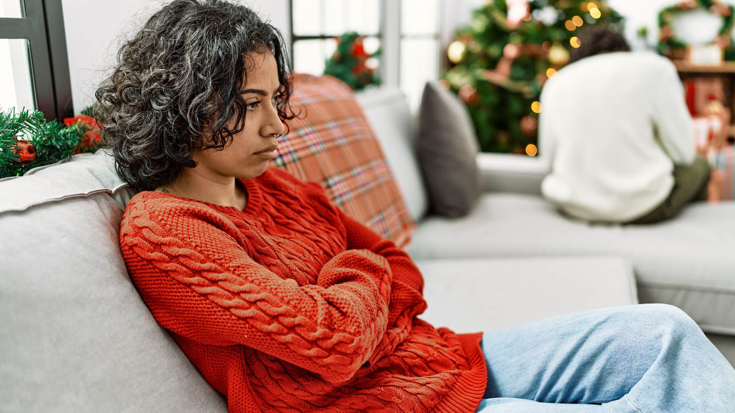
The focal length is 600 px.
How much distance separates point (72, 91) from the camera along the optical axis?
115 cm

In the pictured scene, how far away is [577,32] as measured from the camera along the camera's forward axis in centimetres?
360

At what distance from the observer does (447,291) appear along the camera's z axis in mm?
1604

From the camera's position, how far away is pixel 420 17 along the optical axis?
11.6ft

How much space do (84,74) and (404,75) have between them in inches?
93.9

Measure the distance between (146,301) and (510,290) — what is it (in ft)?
3.26

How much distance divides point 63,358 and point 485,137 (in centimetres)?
338

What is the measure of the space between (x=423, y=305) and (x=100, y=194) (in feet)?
2.00

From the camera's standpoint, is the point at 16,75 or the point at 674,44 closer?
the point at 16,75

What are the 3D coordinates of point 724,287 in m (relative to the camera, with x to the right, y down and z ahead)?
(0.98, 0.22, 1.65)

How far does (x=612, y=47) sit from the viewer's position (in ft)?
7.49

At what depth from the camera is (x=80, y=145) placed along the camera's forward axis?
3.57 ft

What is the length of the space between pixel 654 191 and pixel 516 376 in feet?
4.25

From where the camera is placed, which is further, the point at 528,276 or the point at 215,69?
the point at 528,276

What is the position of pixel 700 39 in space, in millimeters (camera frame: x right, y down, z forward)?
(2165, -1087, 3900)

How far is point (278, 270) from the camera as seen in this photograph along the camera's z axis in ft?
3.08

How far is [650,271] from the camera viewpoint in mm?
1754

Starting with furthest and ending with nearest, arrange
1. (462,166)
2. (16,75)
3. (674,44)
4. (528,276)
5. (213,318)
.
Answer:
(674,44) → (462,166) → (528,276) → (16,75) → (213,318)

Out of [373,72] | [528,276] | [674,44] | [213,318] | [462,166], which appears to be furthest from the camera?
[674,44]

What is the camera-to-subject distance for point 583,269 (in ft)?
5.55

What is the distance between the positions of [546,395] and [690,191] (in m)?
1.49

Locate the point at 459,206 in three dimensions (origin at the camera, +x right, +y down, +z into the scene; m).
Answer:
(0.34, 0.00, 2.21)

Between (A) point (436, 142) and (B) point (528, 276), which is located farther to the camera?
(A) point (436, 142)
